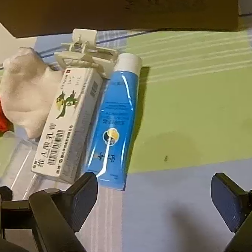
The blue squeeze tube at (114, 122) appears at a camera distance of 28.5 cm.
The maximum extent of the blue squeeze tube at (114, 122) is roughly 14.0 cm.
